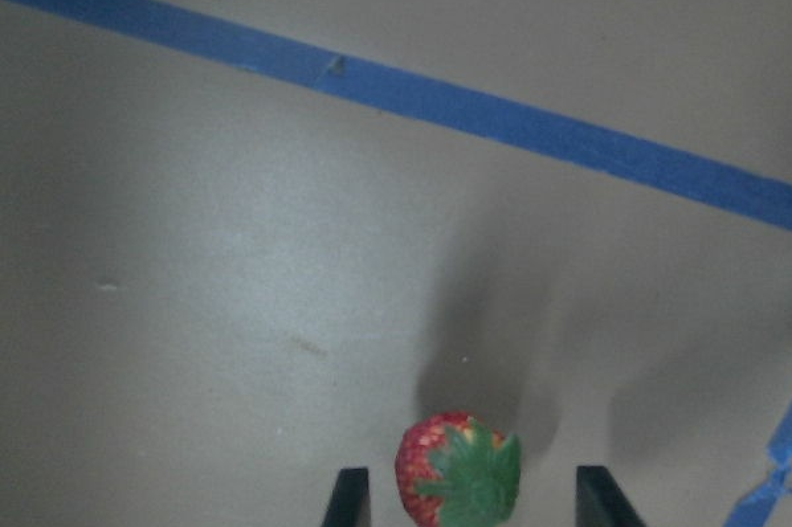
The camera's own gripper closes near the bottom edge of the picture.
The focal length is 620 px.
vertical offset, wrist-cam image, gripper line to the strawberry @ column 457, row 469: up by 0.6 inches
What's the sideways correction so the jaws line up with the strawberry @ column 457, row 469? left by 0.2 inches
